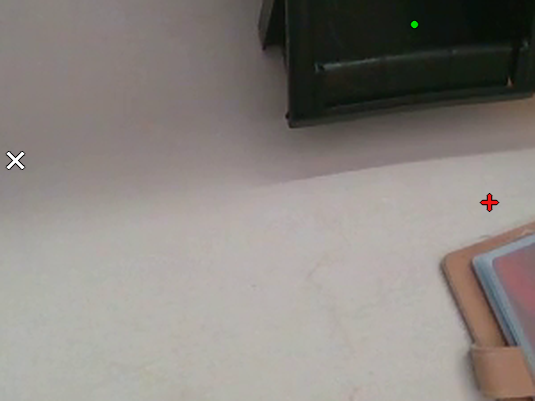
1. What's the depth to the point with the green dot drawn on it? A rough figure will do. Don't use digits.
Thirty-five centimetres
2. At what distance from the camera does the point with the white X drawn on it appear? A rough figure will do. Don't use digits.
Thirty-two centimetres
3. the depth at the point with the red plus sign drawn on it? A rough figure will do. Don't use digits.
Thirty-four centimetres
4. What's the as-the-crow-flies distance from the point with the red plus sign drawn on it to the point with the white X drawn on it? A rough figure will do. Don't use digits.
Twenty-two centimetres
